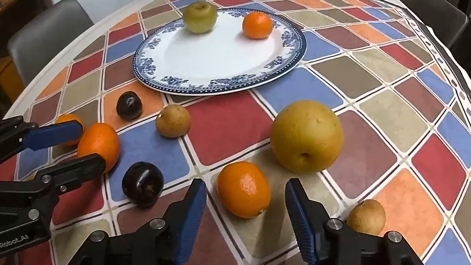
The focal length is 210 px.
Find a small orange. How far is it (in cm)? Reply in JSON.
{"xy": [243, 187], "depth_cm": 11.0}
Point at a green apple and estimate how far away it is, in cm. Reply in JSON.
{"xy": [201, 14], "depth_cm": 24.7}
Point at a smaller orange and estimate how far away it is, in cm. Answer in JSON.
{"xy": [100, 139], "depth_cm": 12.9}
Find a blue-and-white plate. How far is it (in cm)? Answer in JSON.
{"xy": [176, 61], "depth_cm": 23.0}
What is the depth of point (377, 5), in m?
0.434
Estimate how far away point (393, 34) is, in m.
0.308
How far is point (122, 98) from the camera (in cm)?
17.0
